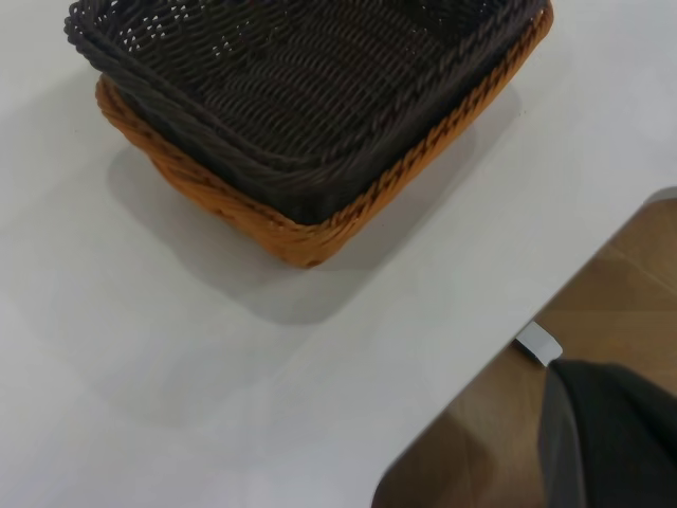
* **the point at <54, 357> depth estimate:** 16.8 in
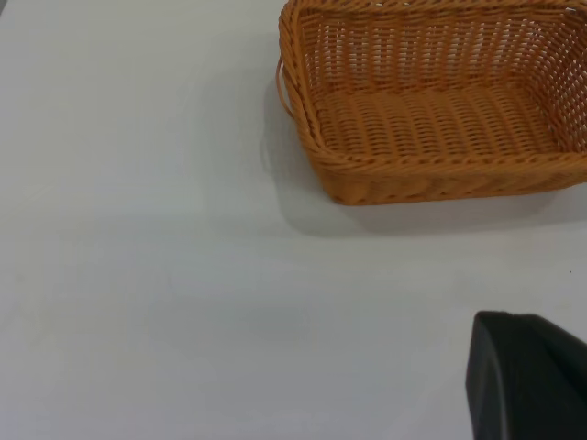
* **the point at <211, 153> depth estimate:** 20.6 in
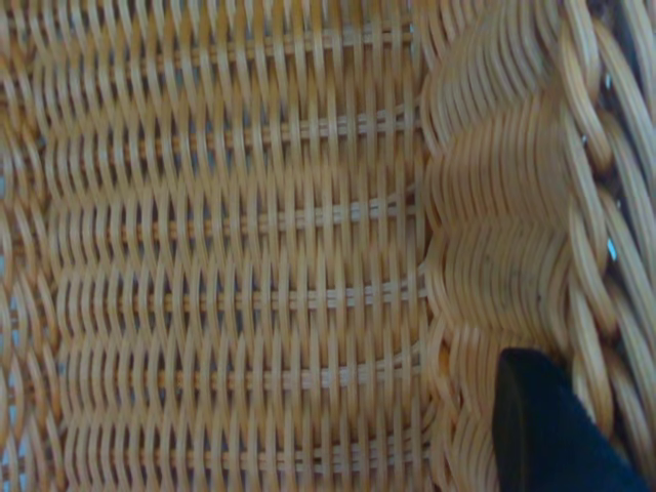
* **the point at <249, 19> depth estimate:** 8.0 in
